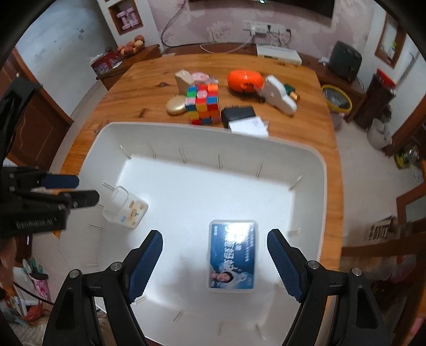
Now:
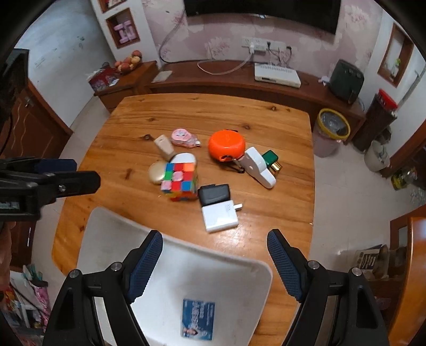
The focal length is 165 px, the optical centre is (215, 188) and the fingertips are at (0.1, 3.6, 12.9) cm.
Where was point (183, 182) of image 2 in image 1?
[208, 98]
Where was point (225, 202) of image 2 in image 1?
[251, 118]
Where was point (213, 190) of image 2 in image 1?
[237, 111]
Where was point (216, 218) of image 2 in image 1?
[244, 130]
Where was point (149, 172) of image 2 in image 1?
[167, 104]
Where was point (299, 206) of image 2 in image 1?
[321, 133]
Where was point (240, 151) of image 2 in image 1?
[260, 80]
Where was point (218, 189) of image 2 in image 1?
[242, 110]
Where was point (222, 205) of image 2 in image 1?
[248, 120]
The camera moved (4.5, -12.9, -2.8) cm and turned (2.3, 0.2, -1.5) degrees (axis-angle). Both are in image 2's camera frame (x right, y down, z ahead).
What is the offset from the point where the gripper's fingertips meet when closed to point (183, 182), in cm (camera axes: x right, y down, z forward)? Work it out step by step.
In image 1: (208, 98)
Lens distortion: too large to triangulate
Depth by eye: about 27.3 cm
Right of the camera: about -5.5 cm
Down from the camera: about -0.9 cm
From the fingertips = (right, down, depth) - fingertips = (-5.5, -0.9, 27.3) - (0.1, 3.6, 12.9) = (-5.6, -4.5, 14.4) cm
Between the fingers? no
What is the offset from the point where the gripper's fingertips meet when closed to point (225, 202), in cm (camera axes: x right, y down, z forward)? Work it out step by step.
In image 1: (251, 118)
Lens distortion: too large to triangulate
Depth by eye: about 28.3 cm
Right of the camera = (x - centre x) * depth / focal length = (225 - 215) * 28.3 / 165 = 1.7 cm
Down from the camera = (y - centre y) * depth / focal length = (202 - 188) * 28.3 / 165 = 2.4 cm
From the fingertips = (right, down, depth) - fingertips = (1.7, 2.4, 28.3) - (0.1, 3.6, 12.9) = (1.6, -1.2, 15.4) cm
Between the fingers? no
